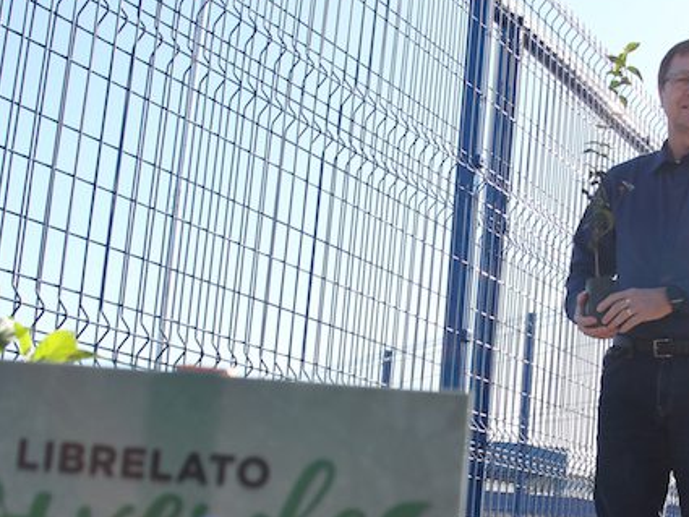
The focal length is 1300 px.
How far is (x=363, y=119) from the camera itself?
446cm

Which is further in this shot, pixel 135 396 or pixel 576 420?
pixel 576 420

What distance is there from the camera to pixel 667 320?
160 inches

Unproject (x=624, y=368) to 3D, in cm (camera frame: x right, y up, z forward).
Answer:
(90, -35, 413)

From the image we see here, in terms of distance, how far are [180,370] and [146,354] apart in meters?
2.11

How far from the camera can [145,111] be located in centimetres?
353

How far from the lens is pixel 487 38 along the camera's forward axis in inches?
223

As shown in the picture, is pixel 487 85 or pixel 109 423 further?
pixel 487 85

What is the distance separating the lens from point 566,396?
622 cm

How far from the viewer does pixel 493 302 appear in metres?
5.50

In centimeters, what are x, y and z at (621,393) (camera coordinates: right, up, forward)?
(89, -43, 412)

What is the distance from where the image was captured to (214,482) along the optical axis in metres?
1.27

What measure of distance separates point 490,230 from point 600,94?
167 cm

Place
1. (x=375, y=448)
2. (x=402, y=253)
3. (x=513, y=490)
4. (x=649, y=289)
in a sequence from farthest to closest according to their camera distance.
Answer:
(x=513, y=490) → (x=402, y=253) → (x=649, y=289) → (x=375, y=448)

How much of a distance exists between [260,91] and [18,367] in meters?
2.65

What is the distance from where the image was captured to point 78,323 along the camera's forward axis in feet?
10.8

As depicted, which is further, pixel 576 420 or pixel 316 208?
pixel 576 420

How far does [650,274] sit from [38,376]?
3.20 meters

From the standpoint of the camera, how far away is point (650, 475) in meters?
4.08

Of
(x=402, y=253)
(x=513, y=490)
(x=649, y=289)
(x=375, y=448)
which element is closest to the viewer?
(x=375, y=448)

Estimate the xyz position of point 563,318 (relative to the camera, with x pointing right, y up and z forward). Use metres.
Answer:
(1.06, -0.29, 6.26)

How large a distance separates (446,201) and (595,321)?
118 cm

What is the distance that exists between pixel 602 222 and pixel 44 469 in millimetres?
3406
